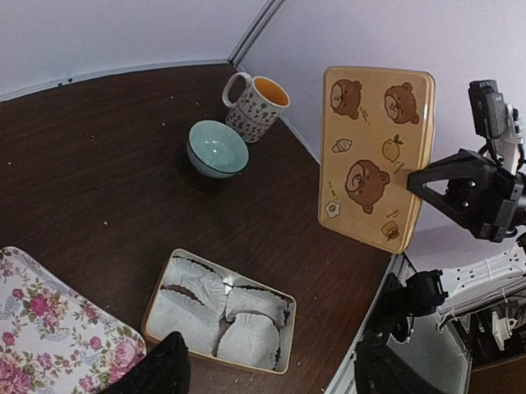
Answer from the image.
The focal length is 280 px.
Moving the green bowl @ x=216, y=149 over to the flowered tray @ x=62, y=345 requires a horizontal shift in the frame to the left.
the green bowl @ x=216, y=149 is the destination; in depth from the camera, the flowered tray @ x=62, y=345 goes farther
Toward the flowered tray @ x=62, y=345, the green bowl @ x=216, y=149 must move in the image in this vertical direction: down.
